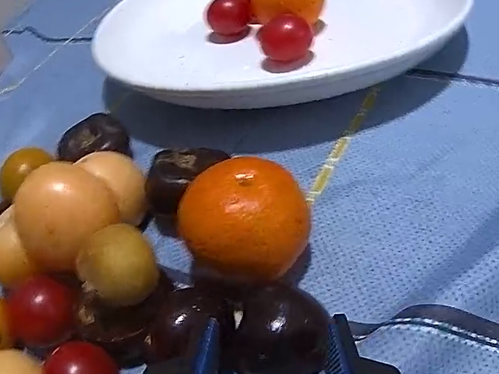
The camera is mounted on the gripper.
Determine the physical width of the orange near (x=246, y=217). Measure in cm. 4.6 cm
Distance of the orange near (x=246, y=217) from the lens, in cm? 14.2 cm
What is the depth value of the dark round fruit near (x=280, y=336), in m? 0.125 m
